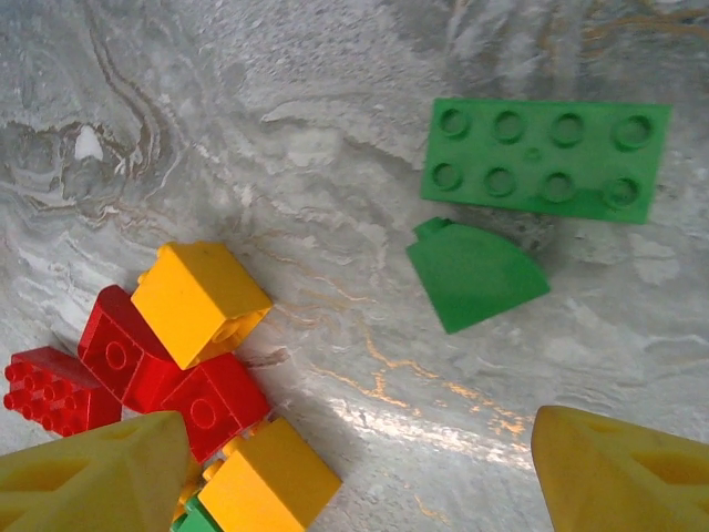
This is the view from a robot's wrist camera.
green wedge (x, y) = <471, 272>
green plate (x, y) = <543, 159>
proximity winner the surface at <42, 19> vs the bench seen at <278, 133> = bench seen at <278, 133>
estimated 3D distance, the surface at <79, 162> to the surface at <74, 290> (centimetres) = 7.0
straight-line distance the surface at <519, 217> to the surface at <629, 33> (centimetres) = 6.2
